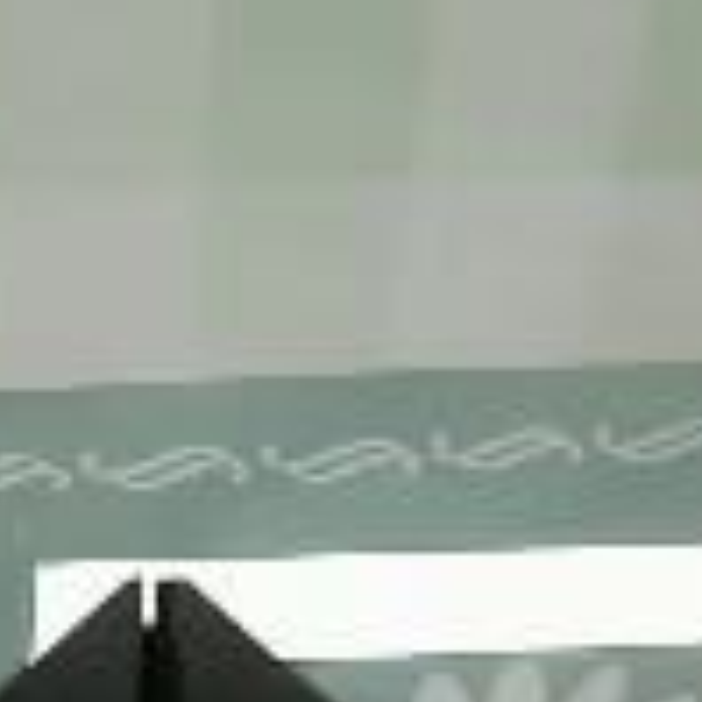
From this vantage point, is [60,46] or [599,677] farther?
[599,677]

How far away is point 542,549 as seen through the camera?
0.37 metres

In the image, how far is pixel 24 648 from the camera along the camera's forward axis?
0.34 metres

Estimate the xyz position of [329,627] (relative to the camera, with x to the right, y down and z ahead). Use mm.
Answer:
(-5, 61, 365)

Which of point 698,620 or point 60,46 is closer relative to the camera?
point 60,46

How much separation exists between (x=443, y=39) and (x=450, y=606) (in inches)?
5.21

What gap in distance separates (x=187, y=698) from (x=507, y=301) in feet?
0.63

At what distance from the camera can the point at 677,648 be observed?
39.6cm

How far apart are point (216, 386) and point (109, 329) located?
27 mm

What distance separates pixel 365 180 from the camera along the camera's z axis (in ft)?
1.04

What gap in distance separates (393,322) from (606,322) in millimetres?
48

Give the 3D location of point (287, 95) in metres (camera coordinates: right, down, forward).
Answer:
(-0.012, -0.048, 0.303)

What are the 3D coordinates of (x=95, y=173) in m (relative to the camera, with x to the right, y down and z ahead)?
(-0.047, -0.033, 0.298)

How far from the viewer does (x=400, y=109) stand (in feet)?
1.02

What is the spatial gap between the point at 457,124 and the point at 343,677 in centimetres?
13.2

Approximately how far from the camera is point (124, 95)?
0.29 m

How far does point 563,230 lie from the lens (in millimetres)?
337

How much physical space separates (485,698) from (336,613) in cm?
4.7

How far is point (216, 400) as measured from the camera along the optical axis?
329 mm

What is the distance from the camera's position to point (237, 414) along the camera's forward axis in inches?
13.07
